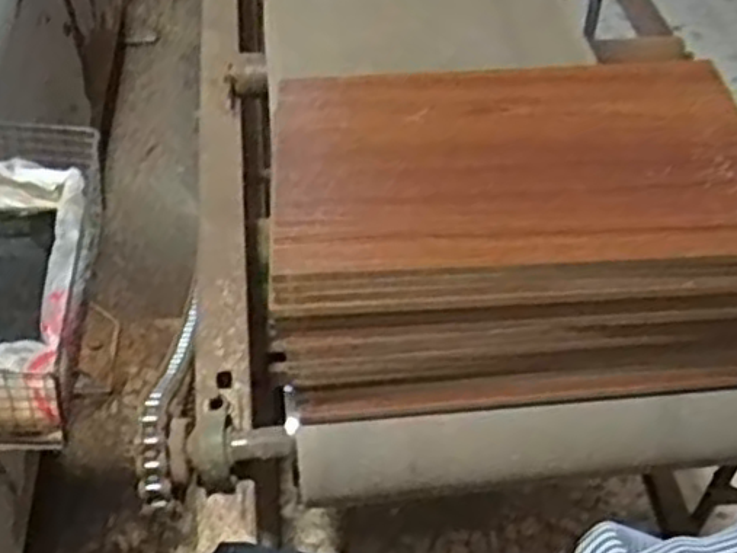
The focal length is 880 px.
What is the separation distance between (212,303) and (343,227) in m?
0.31

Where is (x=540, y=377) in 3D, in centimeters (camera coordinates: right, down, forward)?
(13.7, 8.1, 70.5)

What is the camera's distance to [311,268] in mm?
613

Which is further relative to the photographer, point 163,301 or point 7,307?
point 163,301

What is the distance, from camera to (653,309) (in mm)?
661

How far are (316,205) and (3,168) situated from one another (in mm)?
299

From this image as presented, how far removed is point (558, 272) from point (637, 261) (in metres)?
0.06

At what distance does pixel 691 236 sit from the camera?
63.9 cm

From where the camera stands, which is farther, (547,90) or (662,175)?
(547,90)

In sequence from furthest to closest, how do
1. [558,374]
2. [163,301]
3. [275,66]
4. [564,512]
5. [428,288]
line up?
[163,301] > [564,512] > [275,66] > [558,374] > [428,288]

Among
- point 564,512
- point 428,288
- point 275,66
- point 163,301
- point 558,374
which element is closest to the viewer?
point 428,288

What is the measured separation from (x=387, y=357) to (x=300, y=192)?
0.14 metres

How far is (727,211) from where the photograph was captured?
0.66 meters

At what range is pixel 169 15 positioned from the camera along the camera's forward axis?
2.54m

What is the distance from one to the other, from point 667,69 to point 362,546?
0.90 metres

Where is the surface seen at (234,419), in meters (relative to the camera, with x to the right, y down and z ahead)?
(-0.120, 0.128, 0.784)

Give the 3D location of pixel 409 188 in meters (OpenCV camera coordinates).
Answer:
(0.031, -0.068, 0.679)

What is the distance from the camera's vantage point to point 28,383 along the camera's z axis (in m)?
0.58

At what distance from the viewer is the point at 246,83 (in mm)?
1107

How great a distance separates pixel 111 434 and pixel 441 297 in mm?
1026

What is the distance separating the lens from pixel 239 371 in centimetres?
84.6

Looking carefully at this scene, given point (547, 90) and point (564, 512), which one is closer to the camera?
point (547, 90)

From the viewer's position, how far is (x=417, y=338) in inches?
26.21
